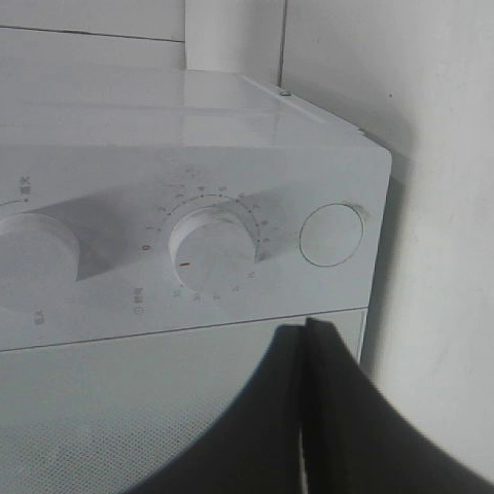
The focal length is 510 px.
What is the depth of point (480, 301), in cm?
22.5
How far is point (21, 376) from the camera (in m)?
0.24
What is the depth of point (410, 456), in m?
0.07
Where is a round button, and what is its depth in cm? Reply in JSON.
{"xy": [333, 231], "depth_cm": 26.6}
